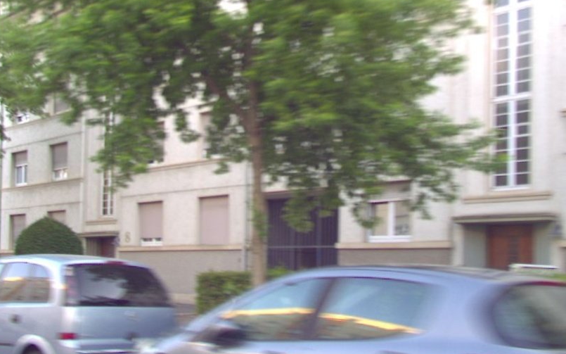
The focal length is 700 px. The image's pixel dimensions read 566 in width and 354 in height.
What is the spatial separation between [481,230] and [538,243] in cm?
152

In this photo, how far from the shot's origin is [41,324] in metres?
6.92

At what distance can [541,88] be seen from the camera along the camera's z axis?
57.9 feet

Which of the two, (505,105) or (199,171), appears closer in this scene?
(505,105)

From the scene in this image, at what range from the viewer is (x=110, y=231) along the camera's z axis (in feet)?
94.0

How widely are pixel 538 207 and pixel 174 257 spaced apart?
13323 mm

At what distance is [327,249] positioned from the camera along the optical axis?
71.6 feet

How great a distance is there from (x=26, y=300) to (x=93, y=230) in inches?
897

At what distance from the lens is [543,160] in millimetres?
17380

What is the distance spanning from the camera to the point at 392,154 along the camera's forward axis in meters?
11.6

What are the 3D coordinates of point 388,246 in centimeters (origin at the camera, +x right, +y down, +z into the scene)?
(292, 189, 1957)

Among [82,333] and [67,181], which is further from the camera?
[67,181]

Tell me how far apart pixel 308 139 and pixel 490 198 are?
22.9ft

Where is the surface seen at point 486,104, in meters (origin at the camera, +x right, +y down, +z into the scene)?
(5.21, -1.78, 18.62)

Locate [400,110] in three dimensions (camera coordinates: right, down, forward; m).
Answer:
(1.87, -1.01, 11.51)

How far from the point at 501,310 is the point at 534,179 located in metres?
18.8

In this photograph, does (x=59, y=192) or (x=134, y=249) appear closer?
(x=134, y=249)

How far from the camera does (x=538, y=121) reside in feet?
57.8

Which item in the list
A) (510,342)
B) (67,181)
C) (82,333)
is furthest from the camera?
(67,181)

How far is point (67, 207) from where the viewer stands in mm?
30680

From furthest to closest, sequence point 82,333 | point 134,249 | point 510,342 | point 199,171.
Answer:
point 134,249, point 199,171, point 82,333, point 510,342

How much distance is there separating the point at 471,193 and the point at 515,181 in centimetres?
110

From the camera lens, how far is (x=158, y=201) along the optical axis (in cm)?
2657
